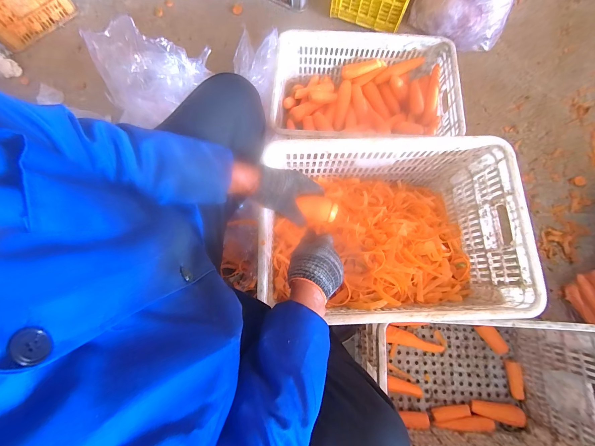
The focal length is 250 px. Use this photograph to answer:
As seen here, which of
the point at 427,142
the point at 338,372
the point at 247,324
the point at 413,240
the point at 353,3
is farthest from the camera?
the point at 353,3

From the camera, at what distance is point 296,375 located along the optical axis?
12.45 inches

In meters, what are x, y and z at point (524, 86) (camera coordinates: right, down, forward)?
(0.958, -0.574, 1.052)

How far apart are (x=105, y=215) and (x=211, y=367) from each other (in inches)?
6.61

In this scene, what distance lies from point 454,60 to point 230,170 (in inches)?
30.26

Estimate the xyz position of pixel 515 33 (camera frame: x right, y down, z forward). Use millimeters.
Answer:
(967, -841, 1107)

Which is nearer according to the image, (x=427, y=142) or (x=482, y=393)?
(x=427, y=142)

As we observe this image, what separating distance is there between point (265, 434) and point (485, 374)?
84.8cm

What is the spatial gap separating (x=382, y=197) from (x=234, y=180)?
0.532 meters

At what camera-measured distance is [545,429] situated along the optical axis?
697 mm

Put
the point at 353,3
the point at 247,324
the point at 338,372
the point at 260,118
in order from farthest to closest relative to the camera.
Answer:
1. the point at 353,3
2. the point at 260,118
3. the point at 338,372
4. the point at 247,324

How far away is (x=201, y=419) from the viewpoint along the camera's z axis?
19.0 cm

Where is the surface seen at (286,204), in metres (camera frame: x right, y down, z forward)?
(-0.019, -0.032, 0.433)

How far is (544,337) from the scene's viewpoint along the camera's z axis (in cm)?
69.9

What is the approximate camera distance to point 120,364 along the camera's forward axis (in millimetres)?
178

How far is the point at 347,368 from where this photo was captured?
41.5cm

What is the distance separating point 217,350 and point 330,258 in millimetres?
233

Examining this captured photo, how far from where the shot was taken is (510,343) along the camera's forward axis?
0.803m

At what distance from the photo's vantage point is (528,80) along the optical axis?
3.477 ft

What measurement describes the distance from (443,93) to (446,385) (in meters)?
0.906

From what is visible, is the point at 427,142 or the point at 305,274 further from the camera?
the point at 427,142

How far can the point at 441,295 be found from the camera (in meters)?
0.657
